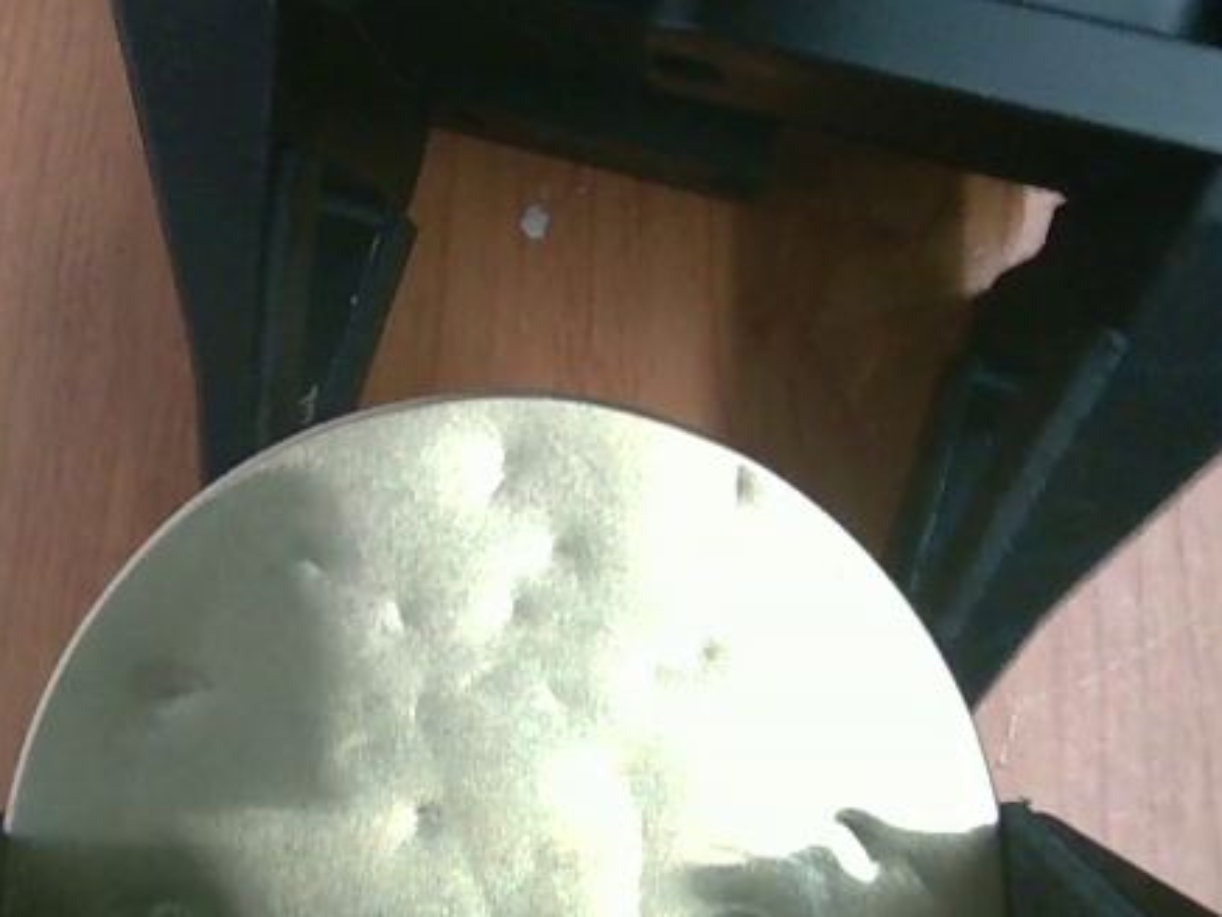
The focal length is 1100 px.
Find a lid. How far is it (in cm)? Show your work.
Pixel: (508, 772)
Endpoints: (15, 780), (990, 780)
Span in the image = 990 - 15 = 975 px
Real span ≈ 8.0 cm
Depth = focal length * real span / span in the image = 1100 * 8.0 / 975 = 9.0 cm
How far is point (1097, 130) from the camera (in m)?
0.09
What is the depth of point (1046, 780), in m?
0.15
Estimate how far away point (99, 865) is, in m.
0.09
